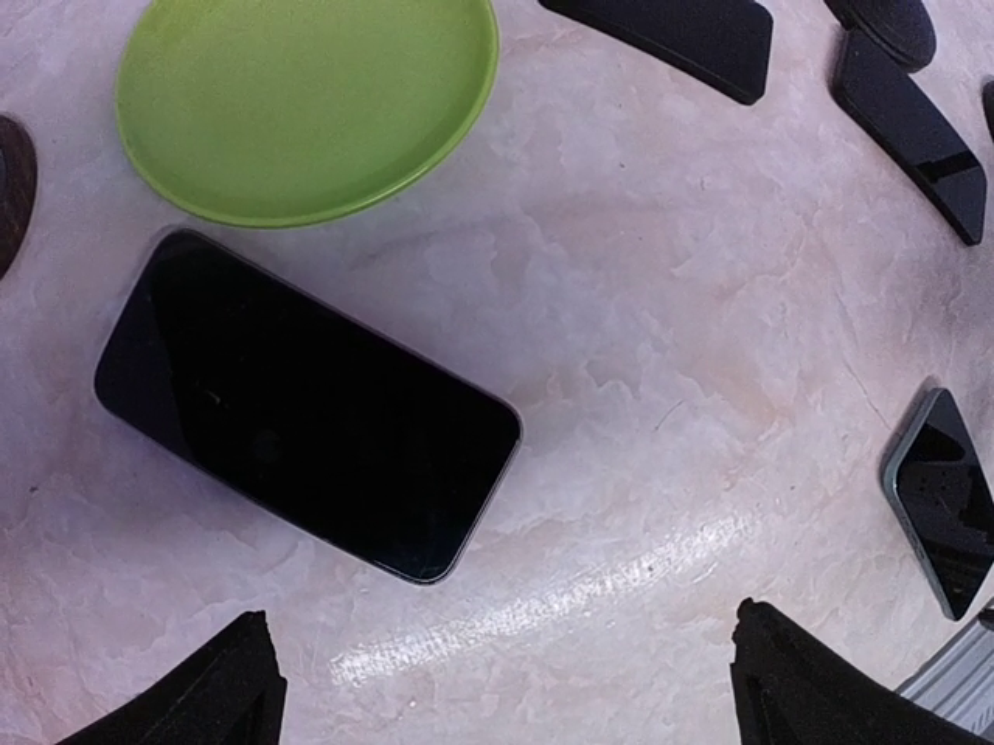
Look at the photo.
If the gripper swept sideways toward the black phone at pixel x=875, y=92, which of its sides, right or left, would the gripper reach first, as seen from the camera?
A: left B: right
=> A
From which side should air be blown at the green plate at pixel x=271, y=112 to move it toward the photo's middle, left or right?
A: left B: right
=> A
